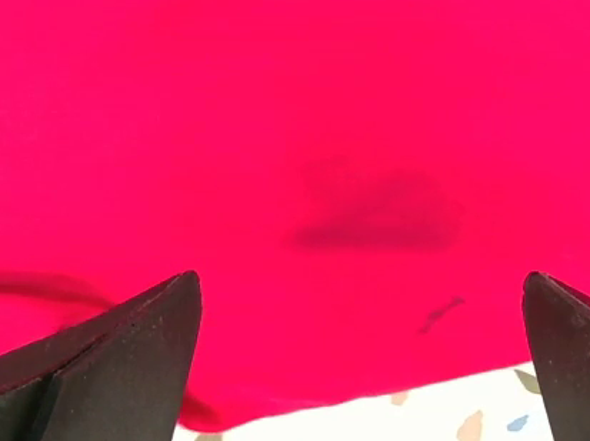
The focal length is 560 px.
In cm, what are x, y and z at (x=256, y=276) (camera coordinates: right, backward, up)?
(-1.3, -20.5, -2.0)

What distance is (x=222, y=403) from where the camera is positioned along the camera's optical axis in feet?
0.74

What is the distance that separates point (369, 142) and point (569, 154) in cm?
6.6

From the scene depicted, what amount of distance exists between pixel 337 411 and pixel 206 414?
5.2 cm

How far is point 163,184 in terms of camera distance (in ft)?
0.65

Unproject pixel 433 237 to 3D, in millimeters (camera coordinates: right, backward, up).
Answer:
(48, -191, -6)

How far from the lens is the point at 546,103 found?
0.562 ft

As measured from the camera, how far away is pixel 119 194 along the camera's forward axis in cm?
20.2

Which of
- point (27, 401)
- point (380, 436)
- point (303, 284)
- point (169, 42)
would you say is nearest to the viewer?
point (27, 401)

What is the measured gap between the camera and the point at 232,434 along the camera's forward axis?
9.26 inches

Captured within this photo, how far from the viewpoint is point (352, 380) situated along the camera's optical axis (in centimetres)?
21.7

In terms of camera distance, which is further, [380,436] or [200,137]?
[380,436]

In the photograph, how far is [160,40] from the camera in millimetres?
181

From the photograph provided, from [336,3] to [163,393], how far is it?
11.9 cm

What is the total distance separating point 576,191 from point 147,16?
0.15 m

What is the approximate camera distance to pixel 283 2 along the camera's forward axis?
172 mm

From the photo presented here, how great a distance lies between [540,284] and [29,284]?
0.18 metres

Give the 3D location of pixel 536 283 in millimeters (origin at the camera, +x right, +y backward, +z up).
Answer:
(60, -133, -16)

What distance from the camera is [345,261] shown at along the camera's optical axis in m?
0.20

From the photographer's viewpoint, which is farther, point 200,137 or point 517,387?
point 517,387

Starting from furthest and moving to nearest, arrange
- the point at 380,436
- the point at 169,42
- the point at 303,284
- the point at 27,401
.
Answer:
1. the point at 380,436
2. the point at 303,284
3. the point at 169,42
4. the point at 27,401

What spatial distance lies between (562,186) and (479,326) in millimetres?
59
